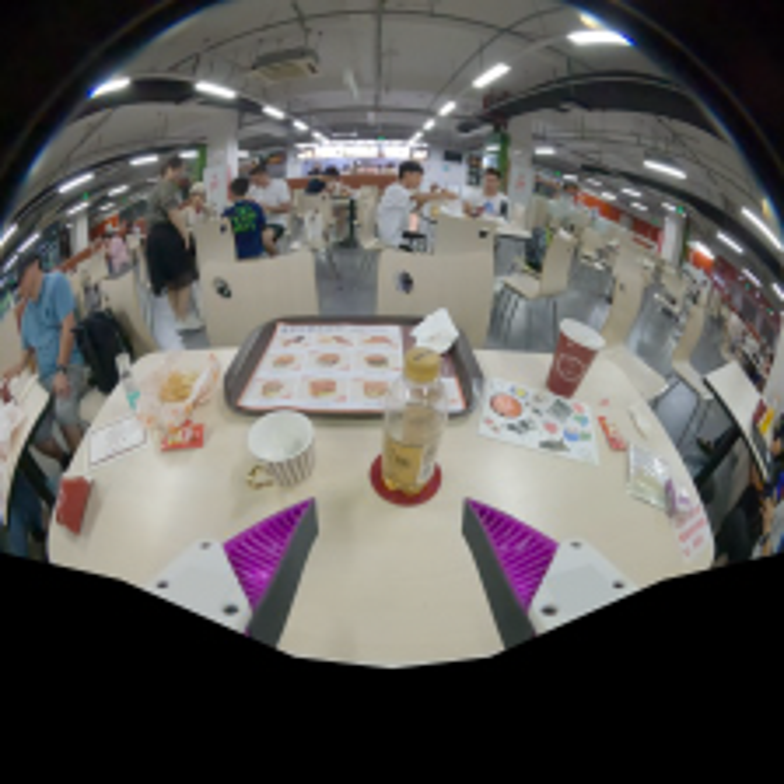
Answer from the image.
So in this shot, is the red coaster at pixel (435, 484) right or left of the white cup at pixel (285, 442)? right
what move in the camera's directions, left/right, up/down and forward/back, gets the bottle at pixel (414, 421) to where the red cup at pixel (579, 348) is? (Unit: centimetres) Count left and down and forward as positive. -29.0, -9.7, 17.8
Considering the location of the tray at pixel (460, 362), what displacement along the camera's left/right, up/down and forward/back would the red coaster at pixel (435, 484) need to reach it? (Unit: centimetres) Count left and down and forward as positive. -6.6, -16.6, 17.1
